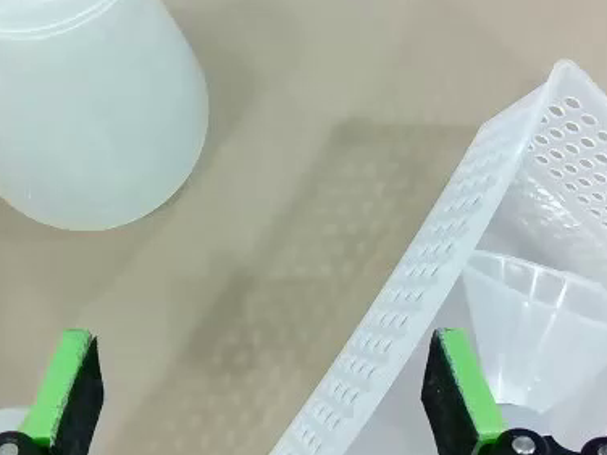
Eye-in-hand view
how far is it the surface at (481,418) to the surface at (593,149)
Report lengths in inches. Round it.
~8 in.
how far is it the surface at (410,228) to the surface at (498,0)
Report lengths in inches. Round it.
~6 in.
how far is it the surface at (346,223) to the surface at (569,20)
Report lengths in inches. Round it.
~8 in.
